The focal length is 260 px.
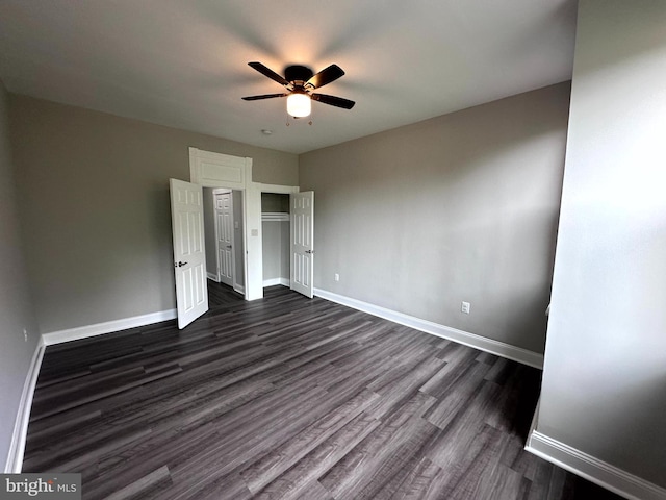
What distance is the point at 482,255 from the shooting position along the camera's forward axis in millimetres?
3047

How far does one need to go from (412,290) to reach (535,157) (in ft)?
6.80

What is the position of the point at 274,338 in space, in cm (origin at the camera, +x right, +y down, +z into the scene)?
(-76, 114, 337)

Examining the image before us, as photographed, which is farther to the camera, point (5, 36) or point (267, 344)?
point (267, 344)

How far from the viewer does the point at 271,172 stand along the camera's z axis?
495cm

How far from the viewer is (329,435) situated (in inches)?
73.3

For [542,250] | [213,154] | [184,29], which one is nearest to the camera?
[184,29]

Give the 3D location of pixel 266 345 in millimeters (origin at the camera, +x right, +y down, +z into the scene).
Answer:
(-807, 1162, 3172)

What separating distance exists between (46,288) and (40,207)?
3.01 feet

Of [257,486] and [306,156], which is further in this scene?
[306,156]

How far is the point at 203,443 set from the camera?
1.79m

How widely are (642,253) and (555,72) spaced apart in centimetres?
185

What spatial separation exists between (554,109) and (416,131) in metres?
1.44

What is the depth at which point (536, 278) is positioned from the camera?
2695 millimetres

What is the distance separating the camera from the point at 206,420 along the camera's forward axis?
199 cm

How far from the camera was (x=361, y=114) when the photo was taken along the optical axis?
323cm

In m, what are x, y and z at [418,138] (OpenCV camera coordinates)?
(1.15, -1.50, 3.49)

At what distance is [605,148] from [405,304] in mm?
2785

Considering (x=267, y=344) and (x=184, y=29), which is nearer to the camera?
(x=184, y=29)

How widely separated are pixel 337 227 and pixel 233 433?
3431mm

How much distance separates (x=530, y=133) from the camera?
263 centimetres

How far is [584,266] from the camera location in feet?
5.05

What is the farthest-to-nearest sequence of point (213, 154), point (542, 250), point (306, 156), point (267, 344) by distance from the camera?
point (306, 156) → point (213, 154) → point (267, 344) → point (542, 250)
